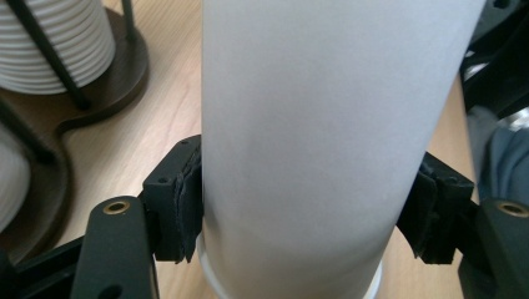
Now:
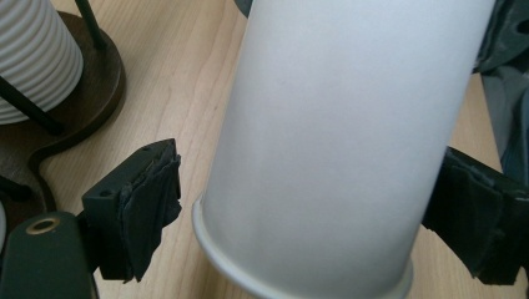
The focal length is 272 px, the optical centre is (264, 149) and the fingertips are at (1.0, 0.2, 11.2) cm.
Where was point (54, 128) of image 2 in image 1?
[82, 104]
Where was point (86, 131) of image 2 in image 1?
[109, 111]
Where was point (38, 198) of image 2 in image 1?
[59, 163]
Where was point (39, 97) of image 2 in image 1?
[75, 74]
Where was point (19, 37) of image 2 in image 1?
[71, 20]
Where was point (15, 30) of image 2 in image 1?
[69, 13]
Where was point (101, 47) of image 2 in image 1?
[132, 40]
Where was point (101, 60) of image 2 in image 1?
[131, 51]
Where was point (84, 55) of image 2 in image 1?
[116, 44]
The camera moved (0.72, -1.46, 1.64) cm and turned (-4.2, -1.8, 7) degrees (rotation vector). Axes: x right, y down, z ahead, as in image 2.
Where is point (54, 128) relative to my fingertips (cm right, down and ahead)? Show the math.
Match in image 1: (82, 104)
Lens distortion: small
Without the rotation = (82, 104) rotated by (4.2, 1.8, -7) degrees = (87, 106)
Disparity in x = 87 - 54 = 33 px
Pixels from centre = 87 - 264 = -177 px
Depth = (focal length * move right - pixels from centre * move ahead) / disparity = (272 * 0.72 - (-177) * 1.64) / 33 = (195.84 - (-290.28)) / 33 = 486.12 / 33 = 14.7 cm
Right of the camera ≈ -11.5 cm
Down from the camera ≈ -1.1 cm
Offset = (right, down, depth) - fingertips = (-11.5, -1.1, 14.7) - (1.0, 0.2, 11.2) = (-12.5, -1.3, 3.5) cm
If I closed now, would that point be between the fingertips? no
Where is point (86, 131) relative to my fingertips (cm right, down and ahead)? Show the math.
Match in image 1: (109, 111)
Lens distortion: small
Without the rotation = (109, 111) rotated by (4.2, 1.8, -7) degrees = (114, 110)
Disparity in x = 114 - 86 = 28 px
Pixels from centre = 114 - 264 = -150 px
Depth = (focal length * move right - pixels from centre * move ahead) / disparity = (272 * 0.72 - (-150) * 1.64) / 28 = (195.84 - (-246)) / 28 = 441.84 / 28 = 15.8 cm
Right of the camera ≈ -10.5 cm
Down from the camera ≈ -1.1 cm
Offset = (right, down, depth) - fingertips = (-10.5, -1.1, 15.8) - (1.0, 0.2, 11.2) = (-11.5, -1.3, 4.6) cm
If I closed now, would that point be between the fingertips? no
